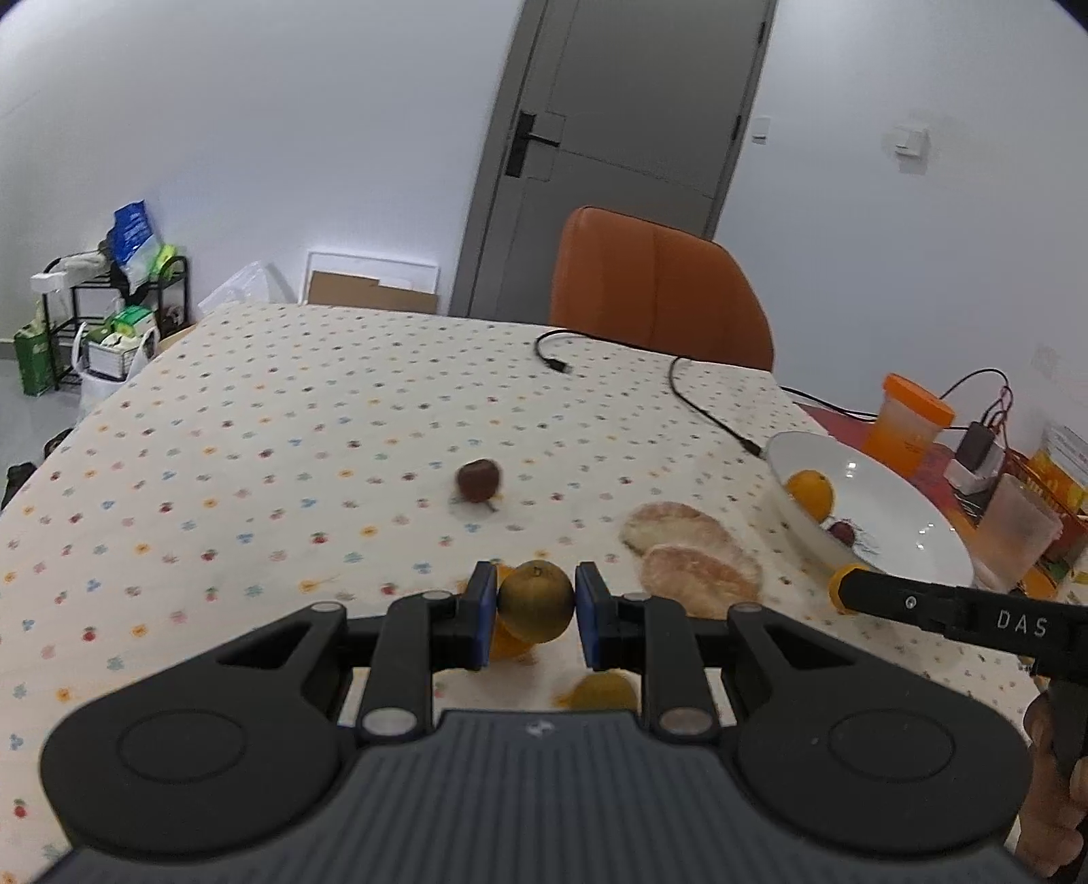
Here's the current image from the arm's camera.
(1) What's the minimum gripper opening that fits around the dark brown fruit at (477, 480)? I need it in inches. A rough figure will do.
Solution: 1in
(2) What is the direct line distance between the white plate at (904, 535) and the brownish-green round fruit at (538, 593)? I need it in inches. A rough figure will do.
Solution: 15in
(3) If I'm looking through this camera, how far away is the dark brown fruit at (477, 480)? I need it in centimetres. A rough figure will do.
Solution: 27cm
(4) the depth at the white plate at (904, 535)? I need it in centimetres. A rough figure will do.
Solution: 35cm
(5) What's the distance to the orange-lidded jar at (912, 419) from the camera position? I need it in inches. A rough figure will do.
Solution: 18in
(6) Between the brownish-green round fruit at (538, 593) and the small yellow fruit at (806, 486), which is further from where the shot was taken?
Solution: the small yellow fruit
